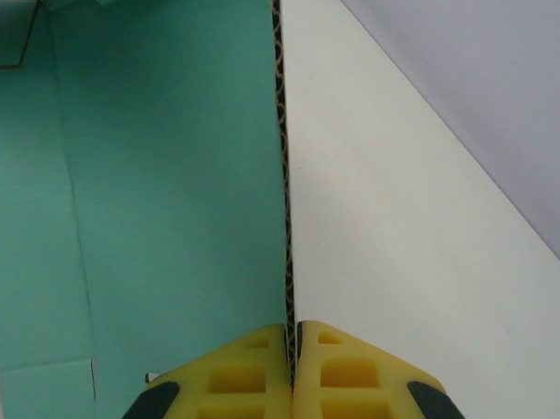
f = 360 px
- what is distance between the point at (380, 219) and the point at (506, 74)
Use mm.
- 247 millimeters
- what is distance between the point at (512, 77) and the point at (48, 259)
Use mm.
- 473 millimeters
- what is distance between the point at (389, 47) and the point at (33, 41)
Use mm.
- 391 millimeters
